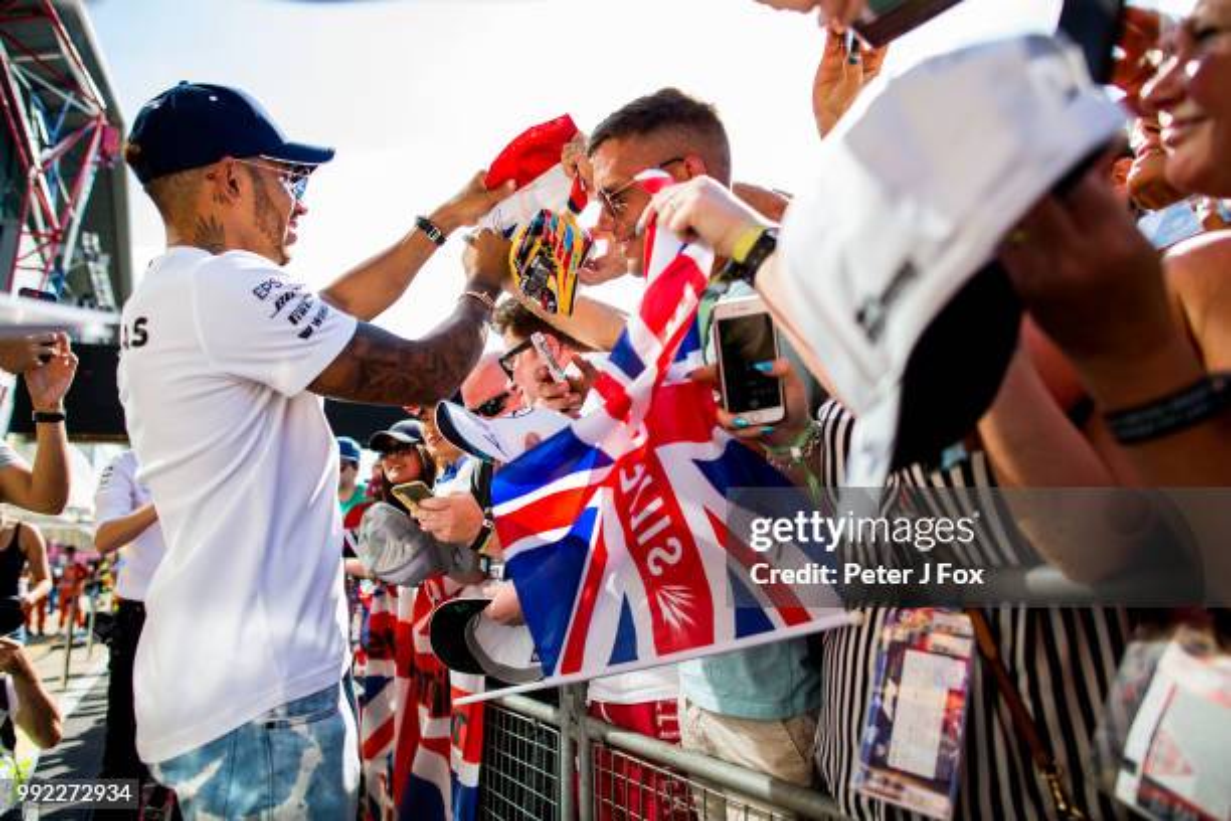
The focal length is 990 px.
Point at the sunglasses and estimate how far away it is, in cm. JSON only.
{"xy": [622, 192], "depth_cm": 143.5}
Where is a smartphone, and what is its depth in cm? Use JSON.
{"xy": [741, 359], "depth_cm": 104.6}
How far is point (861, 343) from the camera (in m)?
0.612
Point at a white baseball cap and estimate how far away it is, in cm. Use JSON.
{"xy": [930, 236], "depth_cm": 58.6}
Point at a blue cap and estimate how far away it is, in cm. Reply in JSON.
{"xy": [208, 131], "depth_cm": 137.5}
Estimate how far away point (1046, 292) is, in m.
0.623
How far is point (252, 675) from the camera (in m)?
1.177
